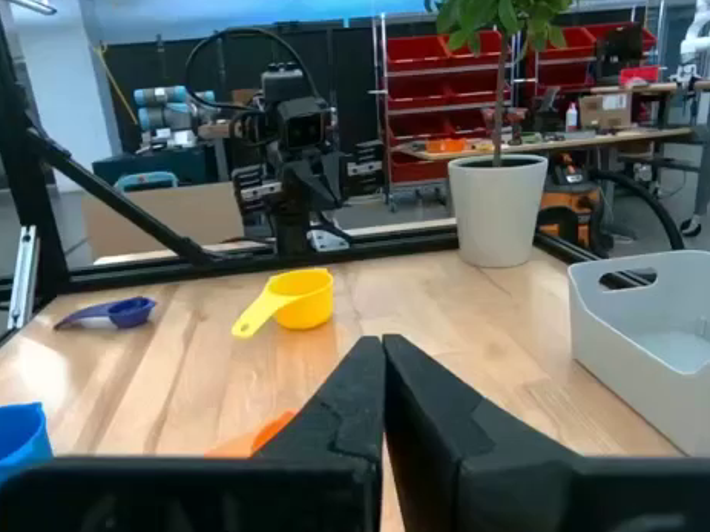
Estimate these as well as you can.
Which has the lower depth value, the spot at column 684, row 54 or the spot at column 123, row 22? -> the spot at column 684, row 54
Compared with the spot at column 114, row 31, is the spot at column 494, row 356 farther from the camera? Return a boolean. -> false
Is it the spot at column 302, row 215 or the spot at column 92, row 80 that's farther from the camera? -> the spot at column 92, row 80
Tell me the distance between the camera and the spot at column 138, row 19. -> approx. 4.17 m
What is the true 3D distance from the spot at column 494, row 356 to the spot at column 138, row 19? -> approx. 4.73 m
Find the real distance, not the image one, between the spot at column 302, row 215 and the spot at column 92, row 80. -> approx. 4.41 m
